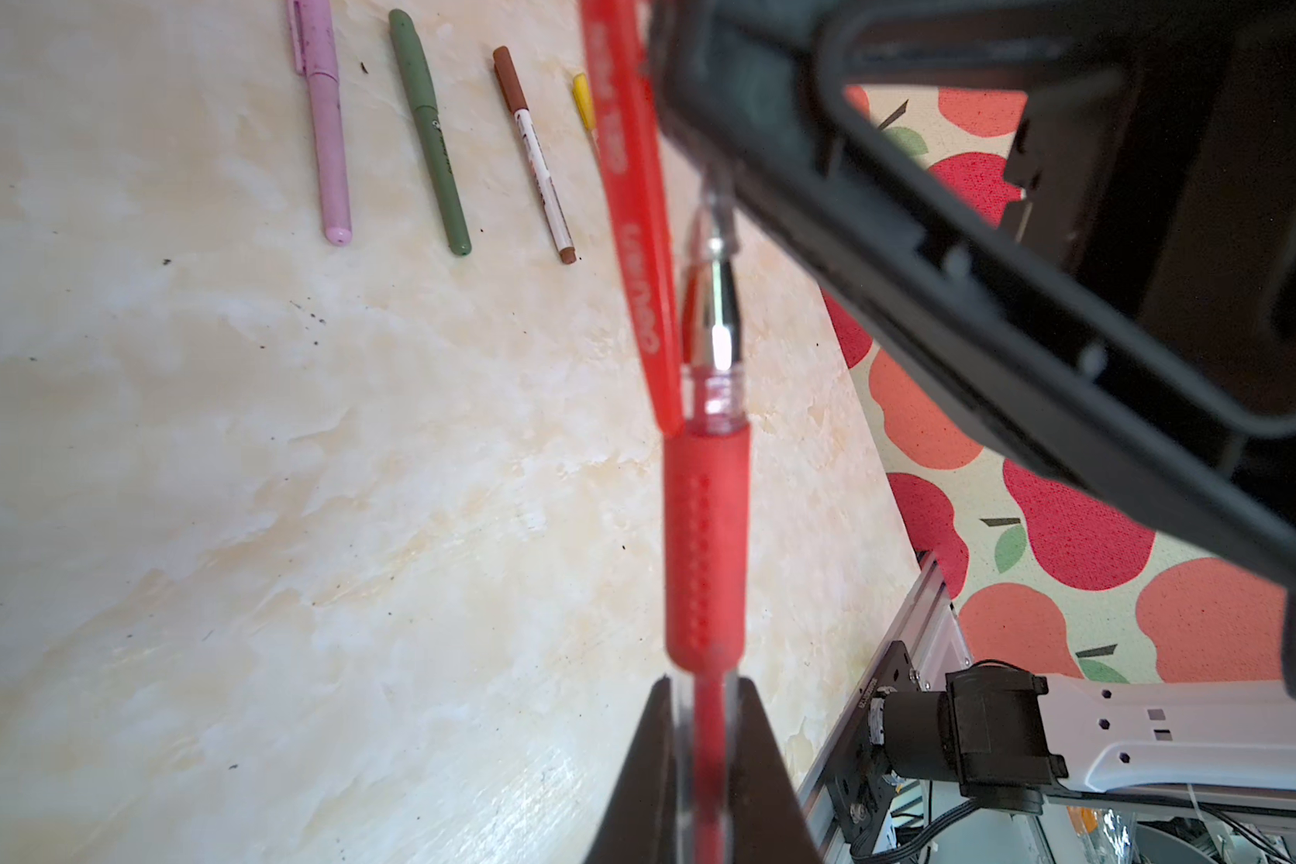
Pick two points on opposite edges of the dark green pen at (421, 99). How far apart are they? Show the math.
True size ≈ 13.9 cm
Endpoints: (398, 9), (463, 255)
Size in the image = √((463 − 398)² + (255 − 9)²) = 254 px
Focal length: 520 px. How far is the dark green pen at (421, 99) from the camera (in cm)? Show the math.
Distance = focal length × true size ÷ size in the image = 520 × 13.9 ÷ 254 = 28.5 cm
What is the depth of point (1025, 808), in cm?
37.2
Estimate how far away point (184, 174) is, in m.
0.208
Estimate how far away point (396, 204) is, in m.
0.273
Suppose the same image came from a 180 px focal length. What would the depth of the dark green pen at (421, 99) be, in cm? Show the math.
Distance = focal length × true size ÷ size in the image = 180 × 13.9 ÷ 254 = 9.9 cm
